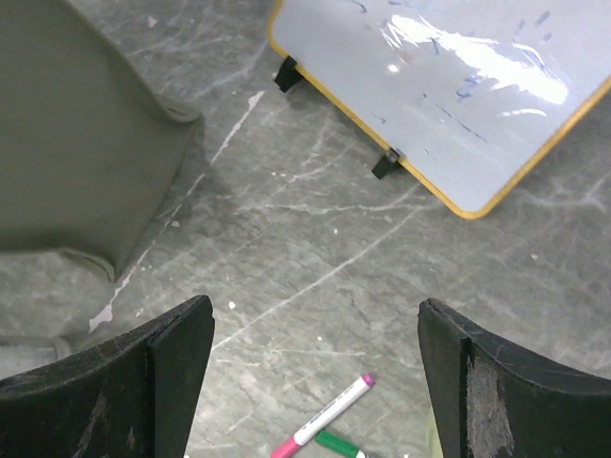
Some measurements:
How far is it, along the gripper's heading, from the fingertips to the wood-framed whiteboard at (469, 86)? (Unit: cm) Tell me briefly.
Approximately 25.5 cm.

Estimate the straight-line distance from the gripper tips to the green marker at (326, 439). (Unit: cm) Answer in a sentence.
The fingertips are 28.5 cm from the green marker at (326, 439).

Sideways adjustment for the wood-framed whiteboard at (469, 86)? (Unit: cm) Reply in plain English.
Roughly 12.0 cm to the right for the wood-framed whiteboard at (469, 86).

How far would my fingertips travel in a straight line to get to the pink cap at (288, 448)? (Unit: cm) Tell me briefly.
29.6 cm from the fingertips.

